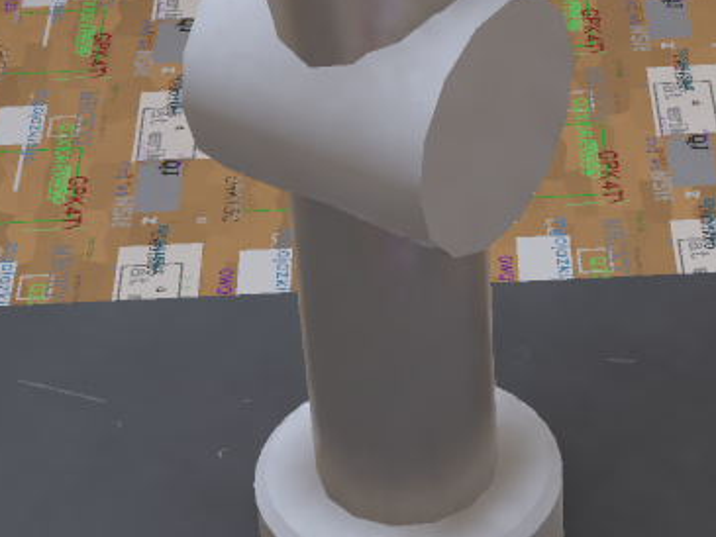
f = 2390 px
The distance between the camera and the point at (328, 475) comes out to 75 cm.
The point at (263, 379) sits 86 cm from the camera.
Looking through the camera, the point at (487, 438) is about 74 cm away.
